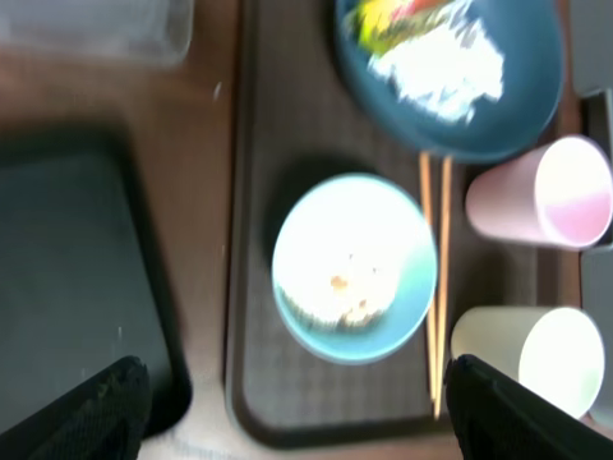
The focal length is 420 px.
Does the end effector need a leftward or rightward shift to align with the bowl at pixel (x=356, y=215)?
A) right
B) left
A
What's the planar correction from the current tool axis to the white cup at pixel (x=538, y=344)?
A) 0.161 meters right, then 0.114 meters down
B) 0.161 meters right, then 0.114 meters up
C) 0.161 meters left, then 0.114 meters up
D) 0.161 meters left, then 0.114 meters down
A
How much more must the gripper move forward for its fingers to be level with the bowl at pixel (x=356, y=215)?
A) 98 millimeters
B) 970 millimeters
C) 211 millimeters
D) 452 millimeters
C
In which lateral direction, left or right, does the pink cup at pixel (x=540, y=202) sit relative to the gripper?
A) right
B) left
A
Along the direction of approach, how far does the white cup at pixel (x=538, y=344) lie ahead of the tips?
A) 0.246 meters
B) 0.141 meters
B
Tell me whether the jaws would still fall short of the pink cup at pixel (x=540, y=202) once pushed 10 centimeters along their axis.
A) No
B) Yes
B
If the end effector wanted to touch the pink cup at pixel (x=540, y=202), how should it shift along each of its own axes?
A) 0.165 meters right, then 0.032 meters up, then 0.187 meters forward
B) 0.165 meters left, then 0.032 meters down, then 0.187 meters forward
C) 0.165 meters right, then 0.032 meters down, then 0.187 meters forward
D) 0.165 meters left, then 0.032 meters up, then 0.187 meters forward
C
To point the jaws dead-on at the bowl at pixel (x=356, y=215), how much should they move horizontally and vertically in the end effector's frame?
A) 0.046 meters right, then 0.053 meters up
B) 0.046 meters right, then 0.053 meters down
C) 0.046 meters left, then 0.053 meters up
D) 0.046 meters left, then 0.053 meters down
B
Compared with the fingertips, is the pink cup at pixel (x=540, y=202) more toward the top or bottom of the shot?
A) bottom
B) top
B
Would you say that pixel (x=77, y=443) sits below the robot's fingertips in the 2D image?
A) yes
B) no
A
